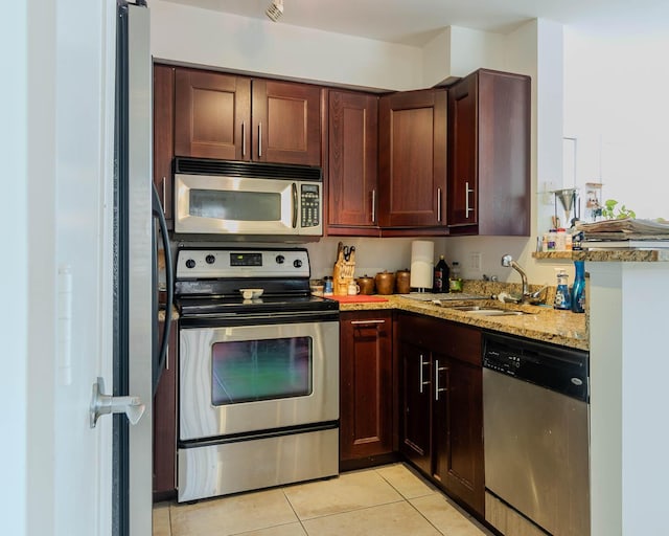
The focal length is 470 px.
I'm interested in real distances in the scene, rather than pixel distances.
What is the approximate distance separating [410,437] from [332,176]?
1598 mm

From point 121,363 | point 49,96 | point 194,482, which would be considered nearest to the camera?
point 49,96

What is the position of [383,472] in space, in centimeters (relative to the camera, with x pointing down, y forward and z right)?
(116, 269, 28)

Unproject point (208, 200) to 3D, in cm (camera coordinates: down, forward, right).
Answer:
(-37, 262, -70)

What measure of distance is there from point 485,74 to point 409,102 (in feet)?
1.59

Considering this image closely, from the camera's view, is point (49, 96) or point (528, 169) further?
point (528, 169)

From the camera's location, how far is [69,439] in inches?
18.1

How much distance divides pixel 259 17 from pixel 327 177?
982 mm

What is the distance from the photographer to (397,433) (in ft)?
9.05

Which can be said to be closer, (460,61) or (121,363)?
(121,363)

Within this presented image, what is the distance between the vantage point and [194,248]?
280 cm

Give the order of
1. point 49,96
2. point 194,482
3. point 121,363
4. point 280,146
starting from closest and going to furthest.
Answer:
1. point 49,96
2. point 121,363
3. point 194,482
4. point 280,146

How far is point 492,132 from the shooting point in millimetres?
2643

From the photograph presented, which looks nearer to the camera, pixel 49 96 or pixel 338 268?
pixel 49 96

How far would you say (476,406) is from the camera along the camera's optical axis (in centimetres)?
213

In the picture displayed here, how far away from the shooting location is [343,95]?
293cm

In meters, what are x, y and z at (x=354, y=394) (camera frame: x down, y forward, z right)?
(0.71, 2.68, 0.12)

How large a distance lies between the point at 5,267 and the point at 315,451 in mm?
2455

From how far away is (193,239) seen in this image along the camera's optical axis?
8.91 feet

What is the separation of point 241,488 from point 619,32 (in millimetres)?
3346

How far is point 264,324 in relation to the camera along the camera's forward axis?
2445mm

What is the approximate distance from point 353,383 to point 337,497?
0.59m

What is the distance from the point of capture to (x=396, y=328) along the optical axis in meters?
2.76
